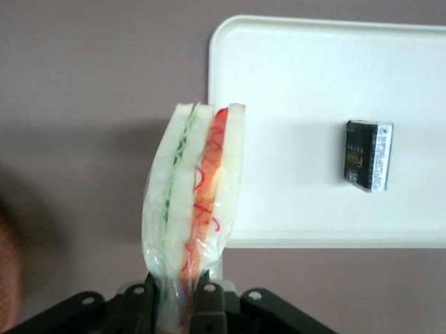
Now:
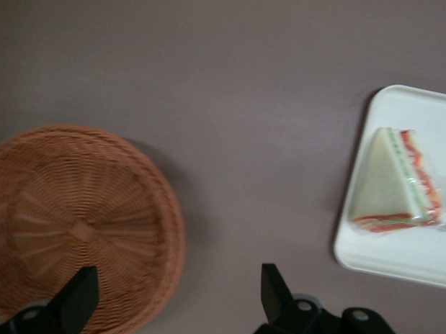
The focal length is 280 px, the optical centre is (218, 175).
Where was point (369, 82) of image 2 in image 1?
[207, 18]
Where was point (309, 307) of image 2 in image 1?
on the gripper
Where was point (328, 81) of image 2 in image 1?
[154, 26]
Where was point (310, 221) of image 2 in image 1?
hidden
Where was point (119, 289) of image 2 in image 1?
out of view
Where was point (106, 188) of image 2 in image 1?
out of view
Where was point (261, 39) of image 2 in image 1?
out of view
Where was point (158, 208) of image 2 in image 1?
out of view
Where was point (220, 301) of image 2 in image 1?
hidden
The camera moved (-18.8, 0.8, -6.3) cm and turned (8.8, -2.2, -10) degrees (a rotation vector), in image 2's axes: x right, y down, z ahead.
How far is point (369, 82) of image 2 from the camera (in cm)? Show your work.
Match in image 1: (207, 18)
Lens distortion: small
With the camera's turn undone = (207, 18) rotated by (-8.8, 2.2, 10) degrees = (240, 71)
Shift in x = 240 - 369 = -129 px
Pixels from centre = 240 - 218 = 22 px
Depth = (focal length * move right - pixels from centre * move ahead) / shift = (280 * (-18.8) - 22 * (-6.3)) / (-129) = (-5264 - (-138.6)) / (-129) = -5125.4 / (-129) = 39.7 cm
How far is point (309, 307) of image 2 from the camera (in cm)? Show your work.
Match in image 1: it moves with the camera, so can't triangulate
Depth by eye: about 10.3 cm
